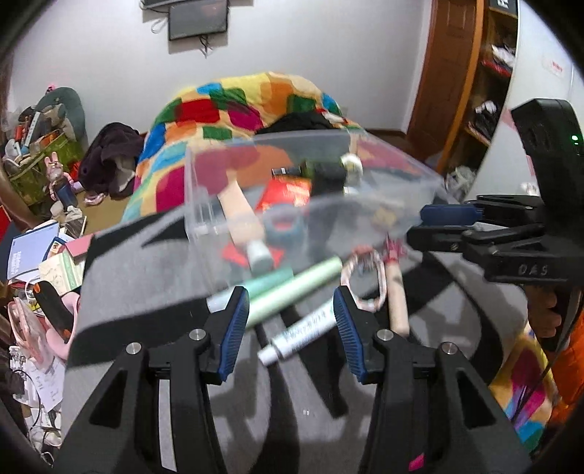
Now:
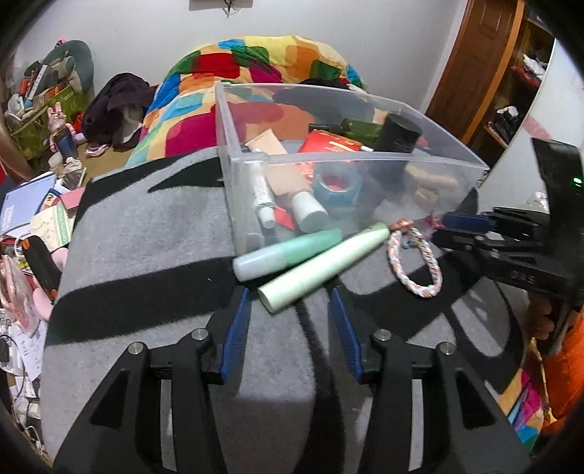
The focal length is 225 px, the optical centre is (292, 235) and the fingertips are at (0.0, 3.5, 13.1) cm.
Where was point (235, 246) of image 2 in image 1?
[209, 287]
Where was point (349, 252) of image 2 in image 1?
[300, 284]
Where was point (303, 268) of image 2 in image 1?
[258, 300]
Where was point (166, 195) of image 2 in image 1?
[156, 249]
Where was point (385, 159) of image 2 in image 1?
[323, 203]
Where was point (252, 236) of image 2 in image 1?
[218, 280]
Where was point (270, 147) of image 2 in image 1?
[235, 200]
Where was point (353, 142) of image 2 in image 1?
[307, 182]
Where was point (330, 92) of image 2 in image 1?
[290, 136]
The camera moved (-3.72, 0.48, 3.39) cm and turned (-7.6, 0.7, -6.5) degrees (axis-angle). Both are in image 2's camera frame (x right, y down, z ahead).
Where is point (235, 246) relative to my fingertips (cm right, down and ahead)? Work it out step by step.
In image 1: (209, 287)
Lens distortion: too large to triangulate
Depth ≈ 13.9 cm
Right of the camera = (x - centre x) × depth / focal length = (235 - 292) × 13.9 / 225 = -3.5 cm
Down from the camera = (y - centre y) × depth / focal length = (246 - 235) × 13.9 / 225 = 0.7 cm
From the fingertips = (right, down, depth) - fingertips = (-3.5, 0.7, 13.9) - (0.0, 3.5, 13.1) = (-3.5, -2.8, 0.8) cm
Between the fingers? no
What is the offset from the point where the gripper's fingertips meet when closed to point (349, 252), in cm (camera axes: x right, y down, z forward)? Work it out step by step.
In image 1: (300, 284)
Lens distortion: small
With the camera's turn undone = (300, 284) rotated by (7.6, -0.7, 6.5) degrees = (293, 254)
Shift in x = 293 - 349 = -56 px
Pixels from centre = 293 - 292 = 1 px
Depth = (focal length × move right - pixels from centre × move ahead) / shift = (225 × (-3.72) - 1 × 3.39) / (-56) = (-837 - 3.39) / (-56) = -840.39 / (-56) = 15.0 cm
Right of the camera = (x - centre x) × depth / focal length = (349 - 292) × 15.0 / 225 = 3.8 cm
Down from the camera = (y - centre y) × depth / focal length = (252 - 235) × 15.0 / 225 = 1.1 cm
From the fingertips = (right, down, depth) - fingertips = (3.8, 1.1, 15.0) - (0.0, 3.5, 13.1) = (3.8, -2.4, 1.9) cm
Between the fingers? no
